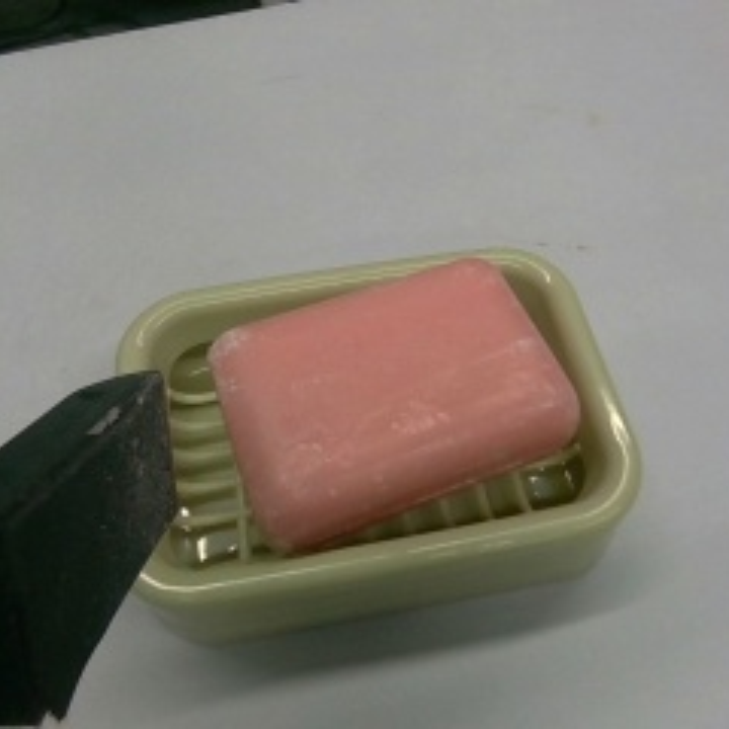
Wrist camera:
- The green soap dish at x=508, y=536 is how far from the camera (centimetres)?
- roughly 14.3 centimetres
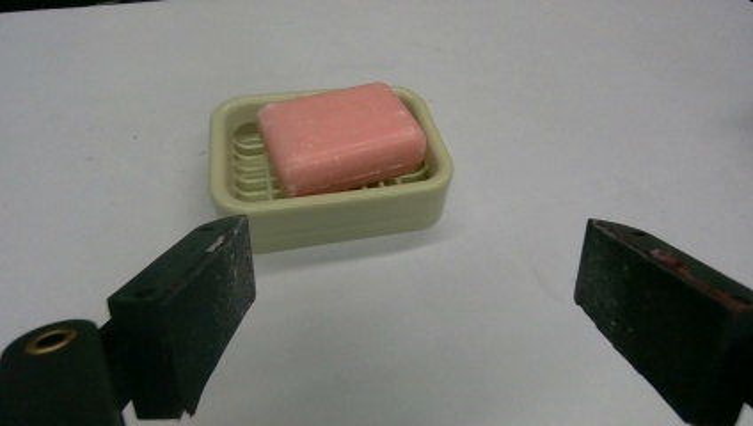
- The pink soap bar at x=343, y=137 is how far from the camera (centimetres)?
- roughly 18.7 centimetres
